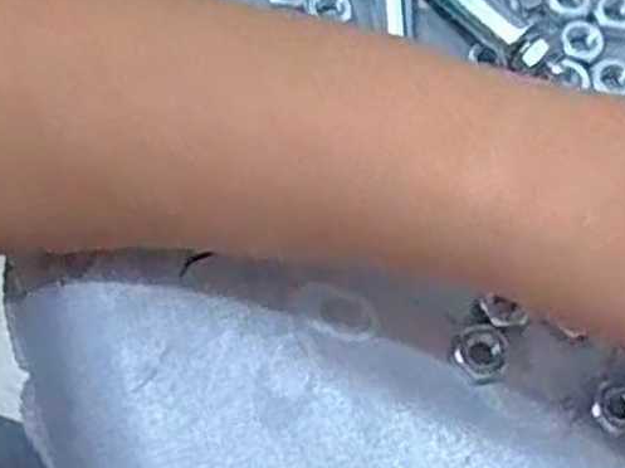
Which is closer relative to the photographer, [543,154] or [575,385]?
[543,154]

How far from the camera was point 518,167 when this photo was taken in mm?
146

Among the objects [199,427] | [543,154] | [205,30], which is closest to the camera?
[543,154]

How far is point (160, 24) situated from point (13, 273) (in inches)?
4.00

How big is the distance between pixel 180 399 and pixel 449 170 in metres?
0.107

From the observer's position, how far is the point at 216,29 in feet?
0.608

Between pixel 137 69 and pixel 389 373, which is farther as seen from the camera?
pixel 389 373

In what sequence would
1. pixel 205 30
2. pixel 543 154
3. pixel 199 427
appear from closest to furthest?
pixel 543 154, pixel 205 30, pixel 199 427

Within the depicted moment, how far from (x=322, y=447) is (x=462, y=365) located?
1.56 inches

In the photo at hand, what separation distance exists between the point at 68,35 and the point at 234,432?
100 mm

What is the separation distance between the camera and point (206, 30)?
0.610ft

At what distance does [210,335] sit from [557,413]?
88 millimetres

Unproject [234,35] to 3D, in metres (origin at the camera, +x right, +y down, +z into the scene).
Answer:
(-0.016, -0.040, 0.183)

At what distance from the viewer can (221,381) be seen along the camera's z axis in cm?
22.6

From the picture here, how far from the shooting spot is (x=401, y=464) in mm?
221

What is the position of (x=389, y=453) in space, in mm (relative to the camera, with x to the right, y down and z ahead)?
(19, 53, 222)

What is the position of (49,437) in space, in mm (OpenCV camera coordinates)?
(-69, 53, 246)

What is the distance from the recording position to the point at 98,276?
9.27 inches

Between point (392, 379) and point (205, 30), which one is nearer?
point (205, 30)

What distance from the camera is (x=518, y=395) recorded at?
8.88 inches

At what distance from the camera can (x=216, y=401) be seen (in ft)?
0.739

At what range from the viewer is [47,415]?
246 mm

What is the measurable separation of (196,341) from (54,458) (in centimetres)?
5.2
